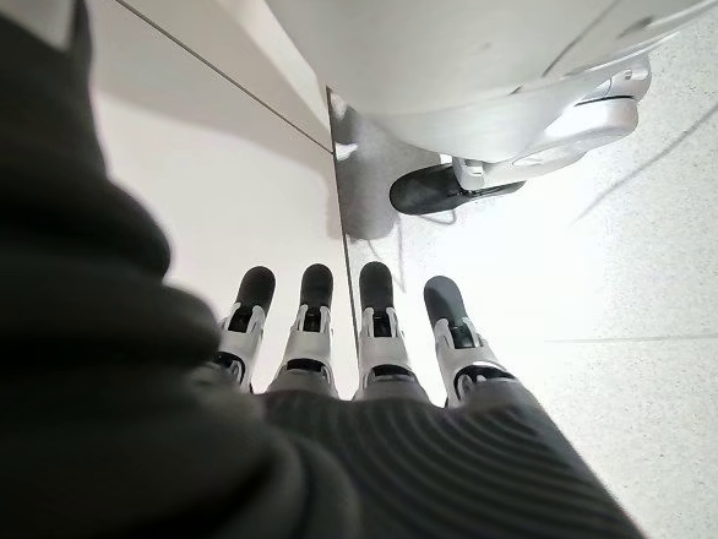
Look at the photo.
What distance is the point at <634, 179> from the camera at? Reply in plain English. The distance between the lens and the point at <634, 179> is 504 millimeters.
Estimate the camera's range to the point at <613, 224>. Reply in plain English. The depth of the point at <613, 224> is 511 millimeters.
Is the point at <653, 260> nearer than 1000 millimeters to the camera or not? yes
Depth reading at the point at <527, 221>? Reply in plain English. The camera sees the point at <527, 221> at a depth of 534 millimeters.
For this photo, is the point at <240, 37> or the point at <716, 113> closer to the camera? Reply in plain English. Between the point at <240, 37> and the point at <716, 113>, the one closer to the camera is the point at <240, 37>.
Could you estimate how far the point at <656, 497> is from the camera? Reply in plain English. The distance between the lens and the point at <656, 497> is 501 millimeters.
